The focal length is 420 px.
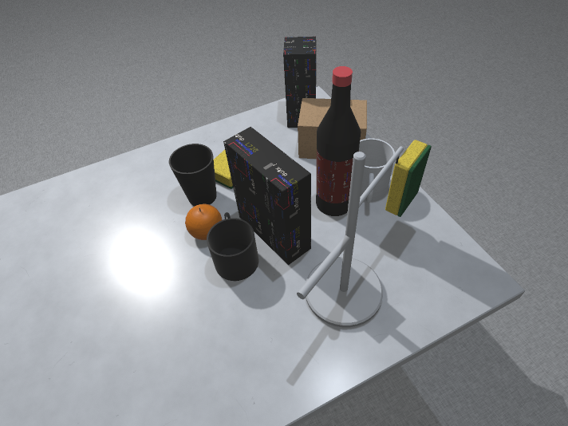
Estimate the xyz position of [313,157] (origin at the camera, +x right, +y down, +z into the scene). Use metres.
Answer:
(0.068, -0.126, 0.949)

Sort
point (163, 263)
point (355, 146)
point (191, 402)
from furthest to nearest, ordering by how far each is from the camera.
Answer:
point (163, 263) > point (355, 146) > point (191, 402)

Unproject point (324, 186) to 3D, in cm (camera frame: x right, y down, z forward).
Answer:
(7.6, -5.1, 78.8)

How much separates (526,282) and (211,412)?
1555 millimetres

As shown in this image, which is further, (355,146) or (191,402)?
(355,146)

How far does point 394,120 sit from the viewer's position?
242.1cm

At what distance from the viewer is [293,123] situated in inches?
40.03

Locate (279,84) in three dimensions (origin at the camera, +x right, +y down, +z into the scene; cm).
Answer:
(-2.8, -83.5, 271.2)

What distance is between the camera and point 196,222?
2.542ft

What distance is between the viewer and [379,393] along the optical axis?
146.0cm

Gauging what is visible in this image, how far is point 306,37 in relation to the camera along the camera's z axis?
0.92 m

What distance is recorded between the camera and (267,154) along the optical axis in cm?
67.2

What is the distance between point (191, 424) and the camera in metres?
0.61

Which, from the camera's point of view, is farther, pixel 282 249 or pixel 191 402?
pixel 282 249

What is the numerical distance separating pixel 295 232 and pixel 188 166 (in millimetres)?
294

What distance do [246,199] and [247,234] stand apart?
65mm

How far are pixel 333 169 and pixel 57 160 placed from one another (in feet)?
6.91

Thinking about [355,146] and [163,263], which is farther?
[163,263]

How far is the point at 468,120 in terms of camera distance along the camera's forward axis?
2.39 m

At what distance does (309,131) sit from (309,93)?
0.11 metres

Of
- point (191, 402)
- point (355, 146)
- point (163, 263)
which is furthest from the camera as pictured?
point (163, 263)

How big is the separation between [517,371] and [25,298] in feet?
5.09

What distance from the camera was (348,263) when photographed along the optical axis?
2.126ft
